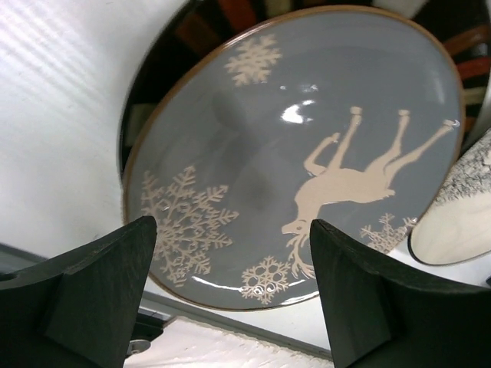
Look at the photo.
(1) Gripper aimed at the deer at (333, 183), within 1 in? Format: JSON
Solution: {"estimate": false}
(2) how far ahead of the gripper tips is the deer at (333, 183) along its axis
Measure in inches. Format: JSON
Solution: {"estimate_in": 1.9}
